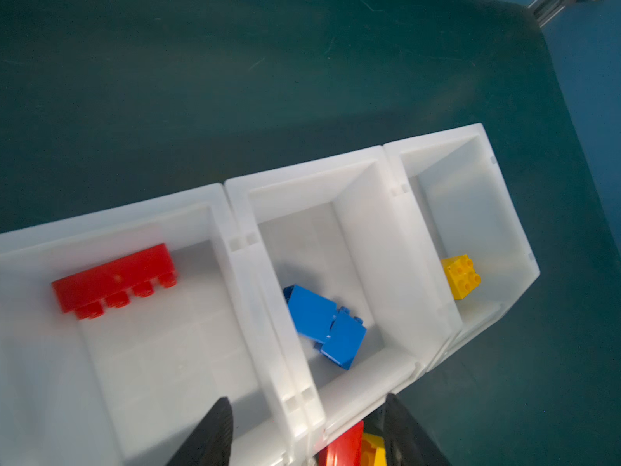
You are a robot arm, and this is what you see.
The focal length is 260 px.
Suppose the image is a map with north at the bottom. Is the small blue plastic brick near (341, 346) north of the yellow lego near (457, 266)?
yes

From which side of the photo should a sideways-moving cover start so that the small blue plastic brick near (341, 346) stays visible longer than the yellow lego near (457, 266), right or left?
right

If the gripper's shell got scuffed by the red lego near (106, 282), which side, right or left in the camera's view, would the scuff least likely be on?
right

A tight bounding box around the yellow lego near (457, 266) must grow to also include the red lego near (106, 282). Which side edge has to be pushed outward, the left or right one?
left

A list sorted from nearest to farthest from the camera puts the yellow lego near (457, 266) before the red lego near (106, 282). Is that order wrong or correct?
wrong

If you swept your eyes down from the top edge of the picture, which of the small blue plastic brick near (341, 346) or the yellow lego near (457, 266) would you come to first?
the yellow lego

